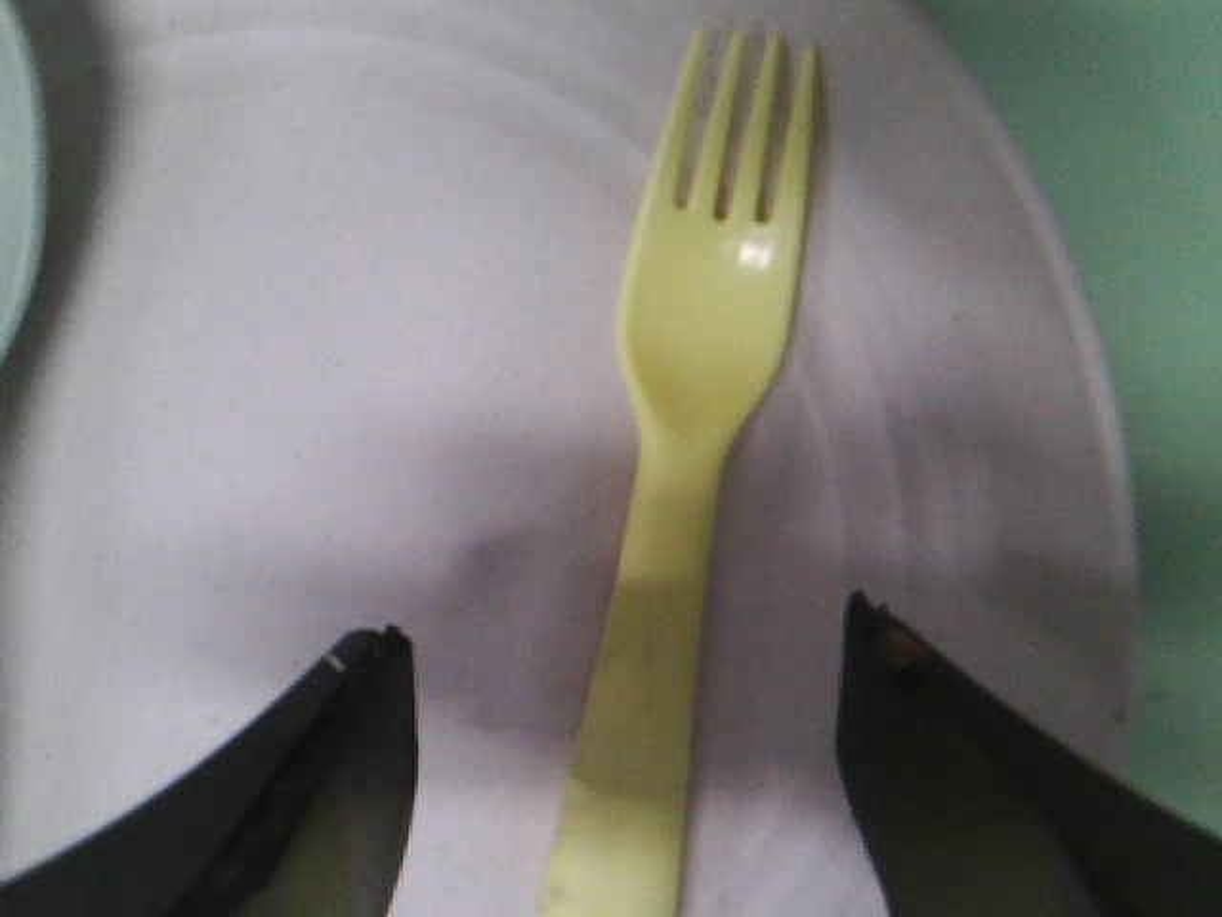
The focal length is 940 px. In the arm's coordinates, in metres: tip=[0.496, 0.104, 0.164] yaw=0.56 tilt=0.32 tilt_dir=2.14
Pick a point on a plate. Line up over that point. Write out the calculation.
Plate: at (325, 405)
Spot straight below the gripper: (628, 642)
Error right in the picture ≈ -0.045 m
Error up in the picture ≈ 0.037 m
Picture right, in the arm's axes = (cos(yaw), sin(yaw)) = (cos(0.56), sin(0.56)) = (0.847, 0.531)
Picture up, in the arm's axes = (-sin(yaw), cos(yaw)) = (-0.531, 0.847)
Move = error right × picture right + error up × picture up = -0.045 × (0.847, 0.531) + 0.037 × (-0.531, 0.847) = (-0.058, 0.007) m
Goal = tip + move = (0.496, 0.104) + (-0.058, 0.007) = (0.438, 0.111) m
Length of the move = √((-0.058)² + 0.007²) = 0.058 m
Already lined up (within 0.02 m)? 0.058 ≥ 0.02, so no
